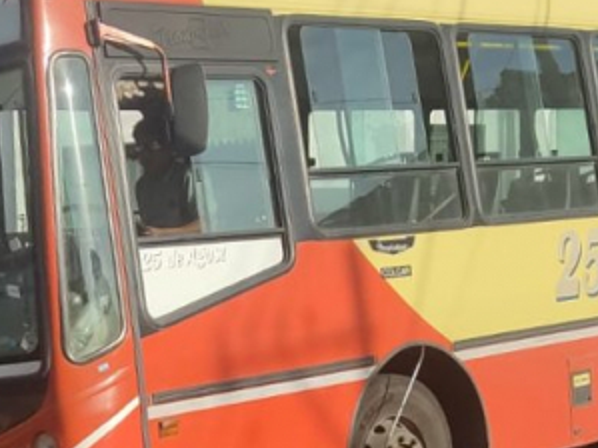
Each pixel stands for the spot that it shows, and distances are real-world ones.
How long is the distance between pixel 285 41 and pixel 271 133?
20.9 inches

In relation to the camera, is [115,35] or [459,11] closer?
[115,35]

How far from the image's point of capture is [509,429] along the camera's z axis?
8.78 m

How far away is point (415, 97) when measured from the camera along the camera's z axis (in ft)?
28.2

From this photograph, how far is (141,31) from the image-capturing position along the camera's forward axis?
289 inches

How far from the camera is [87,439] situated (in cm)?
671

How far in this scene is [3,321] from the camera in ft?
22.5

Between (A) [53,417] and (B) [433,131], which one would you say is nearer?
(A) [53,417]

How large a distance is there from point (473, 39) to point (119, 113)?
2683 millimetres

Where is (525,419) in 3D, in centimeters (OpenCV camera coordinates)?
(127, 110, 890)

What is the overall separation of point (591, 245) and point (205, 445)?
3271 mm

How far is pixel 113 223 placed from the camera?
22.8ft

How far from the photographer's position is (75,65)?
7.00 m

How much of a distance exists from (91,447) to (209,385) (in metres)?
0.73

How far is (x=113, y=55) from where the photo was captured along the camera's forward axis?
7167mm

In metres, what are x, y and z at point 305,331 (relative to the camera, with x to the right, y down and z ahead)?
(0.03, 0.52, 7.70)

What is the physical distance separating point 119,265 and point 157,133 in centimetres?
67

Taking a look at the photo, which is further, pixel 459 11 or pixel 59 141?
pixel 459 11

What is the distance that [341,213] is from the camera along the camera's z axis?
26.3ft

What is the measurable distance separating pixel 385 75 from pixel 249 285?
1634 mm

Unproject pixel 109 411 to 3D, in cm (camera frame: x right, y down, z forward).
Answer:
(-81, 80, 678)
